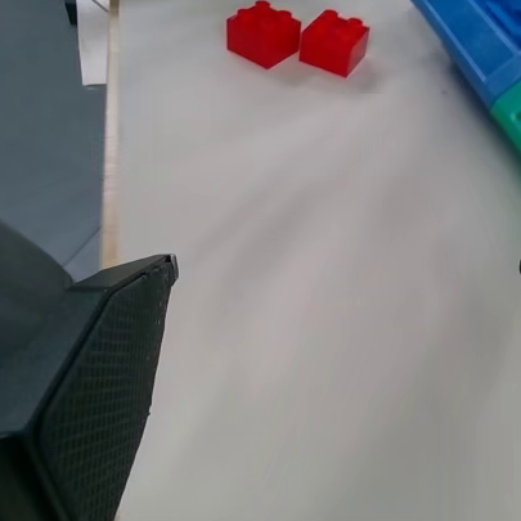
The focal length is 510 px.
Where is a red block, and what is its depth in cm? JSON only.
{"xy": [263, 32], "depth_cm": 28.1}
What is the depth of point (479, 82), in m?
0.263
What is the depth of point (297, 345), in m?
0.193
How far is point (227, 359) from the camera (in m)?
0.185
